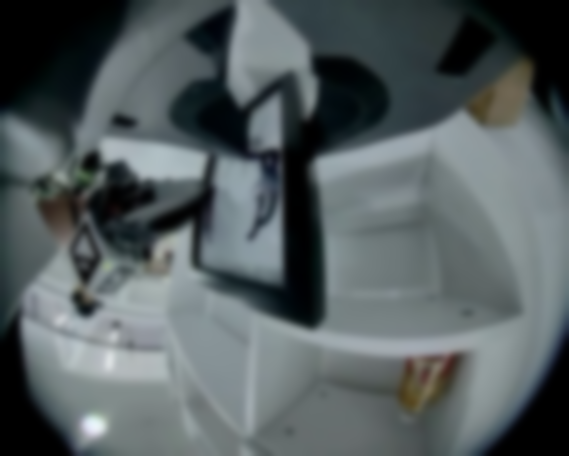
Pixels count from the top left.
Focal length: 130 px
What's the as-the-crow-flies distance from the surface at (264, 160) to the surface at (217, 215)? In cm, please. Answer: Close to 6.3 cm.
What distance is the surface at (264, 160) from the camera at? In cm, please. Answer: I'd estimate 9.1 cm.
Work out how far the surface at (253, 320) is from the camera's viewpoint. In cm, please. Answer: Somewhere near 14.5 cm.
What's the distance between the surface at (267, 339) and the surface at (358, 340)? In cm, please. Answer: About 11.7 cm.
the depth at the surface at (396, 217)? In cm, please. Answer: Its depth is about 26.6 cm.
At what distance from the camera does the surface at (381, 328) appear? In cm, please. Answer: Approximately 8.4 cm.
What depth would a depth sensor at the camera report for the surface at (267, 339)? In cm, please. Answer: 14.3 cm.
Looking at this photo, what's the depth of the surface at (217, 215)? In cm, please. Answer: Its depth is about 11.3 cm.
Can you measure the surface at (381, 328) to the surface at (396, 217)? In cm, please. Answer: That's roughly 28.2 cm.
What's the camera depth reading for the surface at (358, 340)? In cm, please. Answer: The depth is 7.7 cm.
